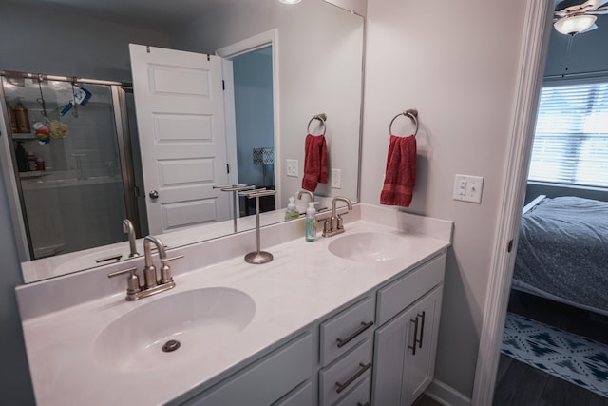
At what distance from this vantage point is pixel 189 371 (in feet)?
2.30

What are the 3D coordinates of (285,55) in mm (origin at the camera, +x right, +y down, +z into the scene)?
(-93, -738, 1622)

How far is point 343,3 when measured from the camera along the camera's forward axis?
5.49 feet

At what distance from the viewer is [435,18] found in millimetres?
1475

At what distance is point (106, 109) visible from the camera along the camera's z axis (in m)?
1.04

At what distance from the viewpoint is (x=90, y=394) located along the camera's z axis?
0.64 meters

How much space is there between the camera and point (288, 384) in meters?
0.88

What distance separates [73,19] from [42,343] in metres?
0.90

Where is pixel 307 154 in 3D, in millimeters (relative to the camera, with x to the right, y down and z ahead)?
(18, -265, 1771)

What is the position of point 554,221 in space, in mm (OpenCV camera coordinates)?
(2018, 146, 2609)

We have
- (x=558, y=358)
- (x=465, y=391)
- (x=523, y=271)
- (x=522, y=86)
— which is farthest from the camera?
(x=523, y=271)

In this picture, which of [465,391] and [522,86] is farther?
[465,391]

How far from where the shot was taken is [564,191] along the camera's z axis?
4.12 metres

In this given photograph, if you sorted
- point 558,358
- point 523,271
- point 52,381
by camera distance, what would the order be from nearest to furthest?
1. point 52,381
2. point 558,358
3. point 523,271

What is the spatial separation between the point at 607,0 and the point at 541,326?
237 cm

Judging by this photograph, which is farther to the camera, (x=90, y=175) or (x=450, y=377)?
(x=450, y=377)

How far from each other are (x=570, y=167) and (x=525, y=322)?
9.21 feet

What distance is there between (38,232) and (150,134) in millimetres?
453

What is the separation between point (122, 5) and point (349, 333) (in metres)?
1.27

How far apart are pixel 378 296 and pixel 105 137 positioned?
1.07 meters

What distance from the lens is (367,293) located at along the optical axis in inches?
43.2

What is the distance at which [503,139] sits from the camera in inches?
53.1
